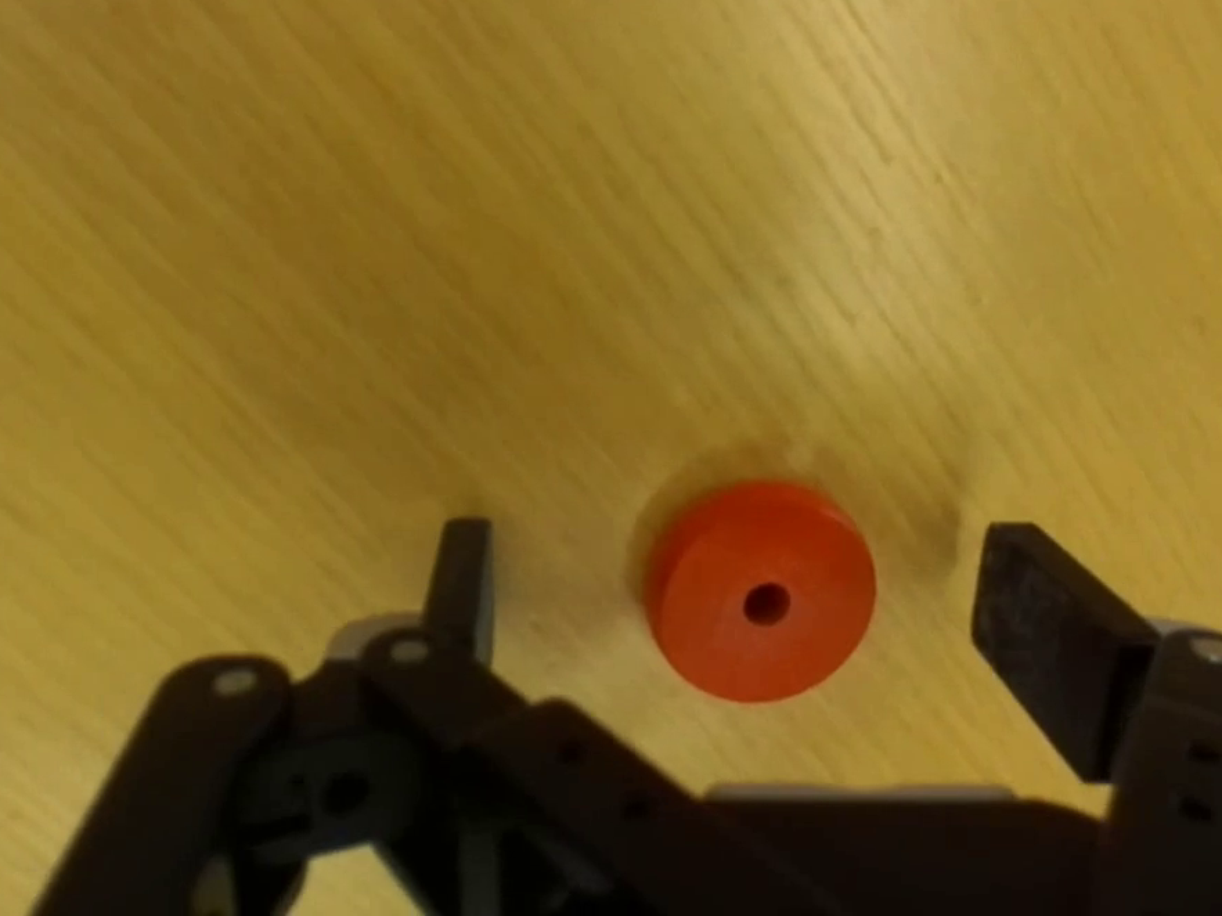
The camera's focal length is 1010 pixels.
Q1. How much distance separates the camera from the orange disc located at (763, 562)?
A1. About 6.3 in

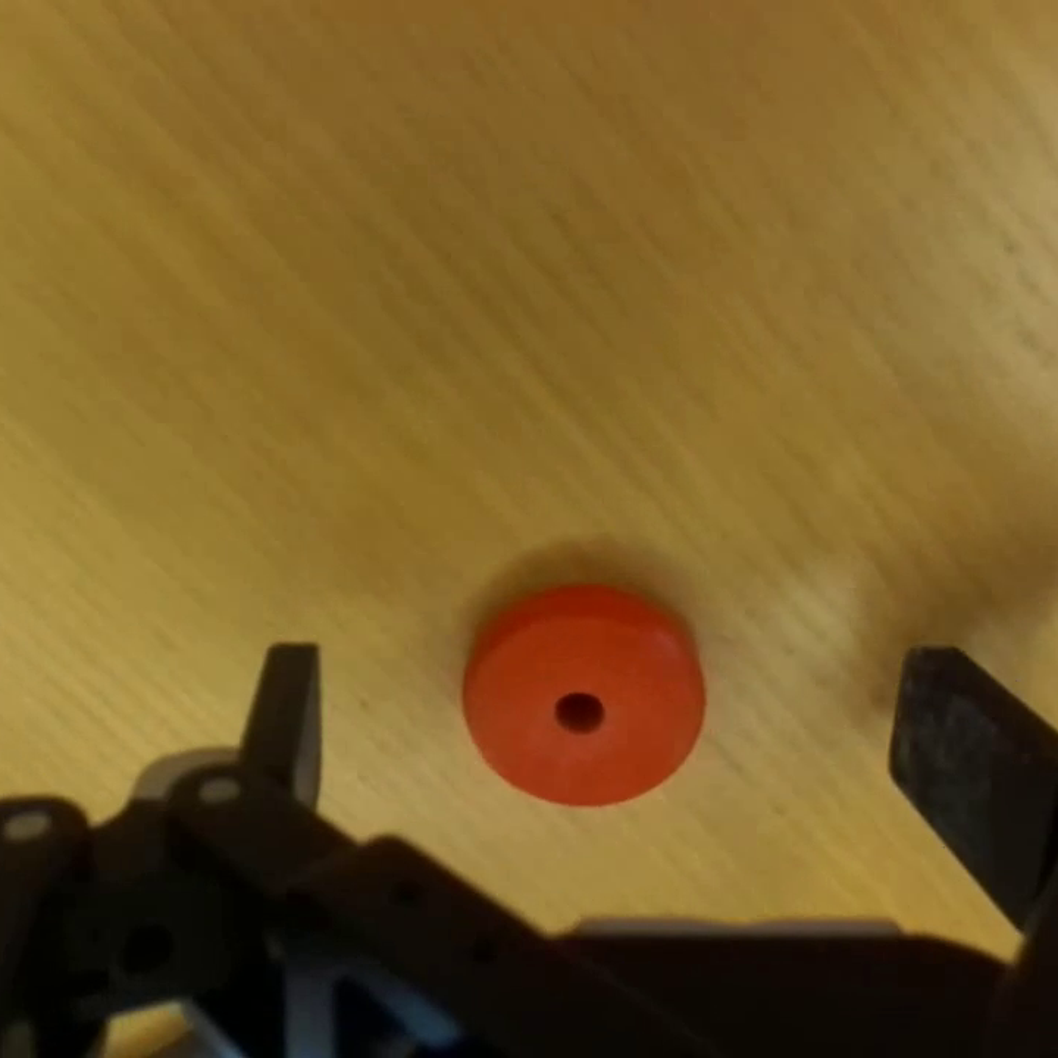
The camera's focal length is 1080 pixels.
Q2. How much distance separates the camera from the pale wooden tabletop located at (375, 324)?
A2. About 6.1 in

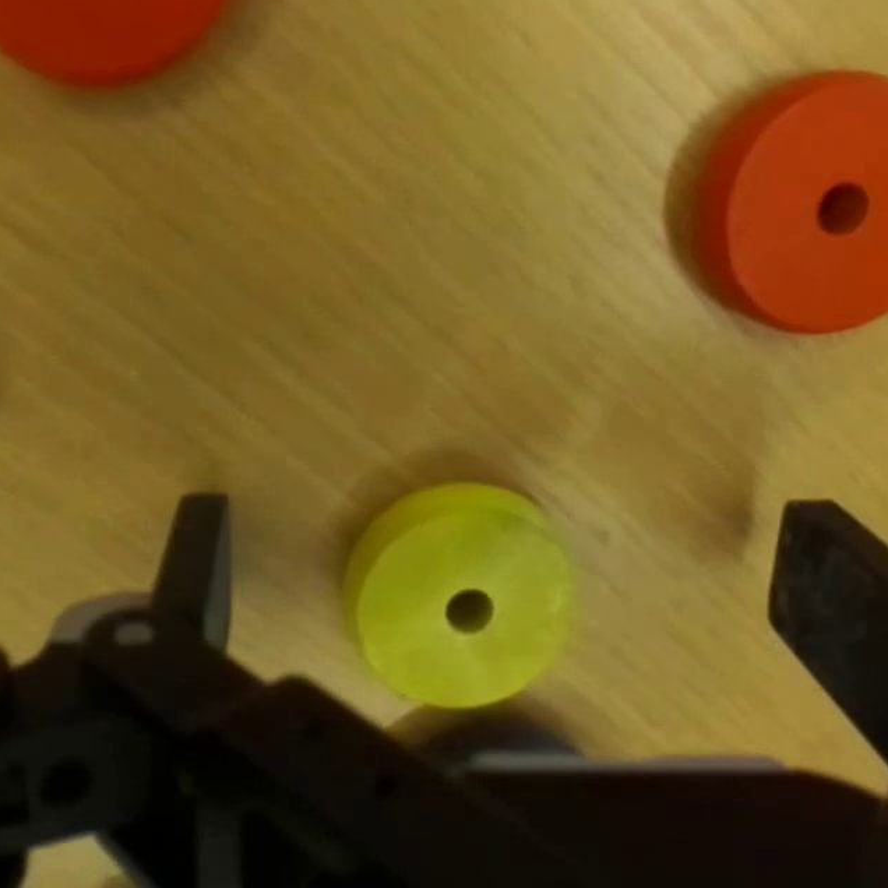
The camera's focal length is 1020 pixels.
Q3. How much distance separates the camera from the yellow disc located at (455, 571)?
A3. About 6.2 in

